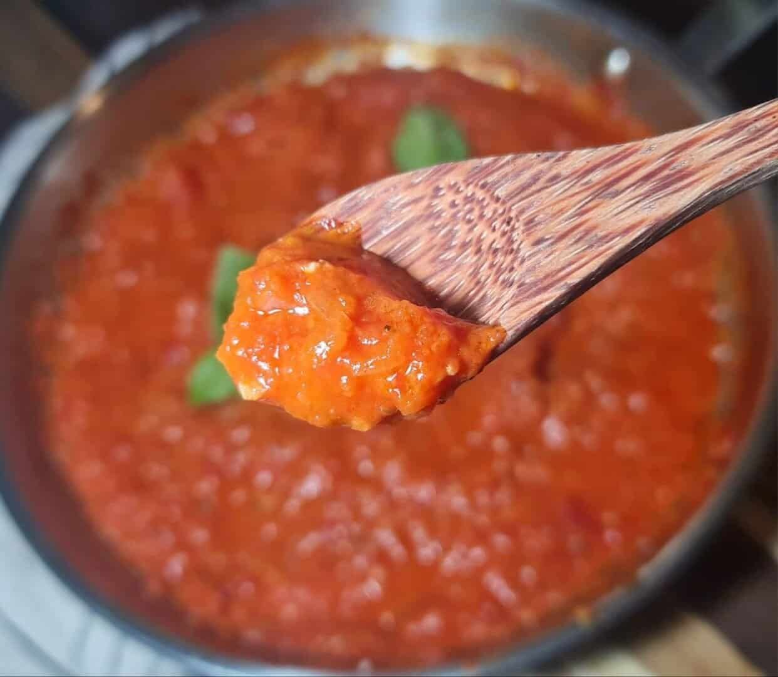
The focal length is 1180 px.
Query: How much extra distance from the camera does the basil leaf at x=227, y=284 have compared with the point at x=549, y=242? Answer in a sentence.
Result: The basil leaf at x=227, y=284 is farther from the camera than the point at x=549, y=242 by 97 millimeters.
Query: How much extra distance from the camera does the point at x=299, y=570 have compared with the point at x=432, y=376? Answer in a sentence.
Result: The point at x=299, y=570 is farther from the camera than the point at x=432, y=376 by 107 millimeters.
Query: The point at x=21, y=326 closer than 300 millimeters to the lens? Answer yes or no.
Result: No.
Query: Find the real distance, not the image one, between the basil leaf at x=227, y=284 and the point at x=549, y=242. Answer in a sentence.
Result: In the real scene, the basil leaf at x=227, y=284 and the point at x=549, y=242 are separated by 136 millimeters, point to point.
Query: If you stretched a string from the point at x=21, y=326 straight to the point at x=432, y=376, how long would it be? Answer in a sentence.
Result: From the point at x=21, y=326 to the point at x=432, y=376 it is 214 millimeters.
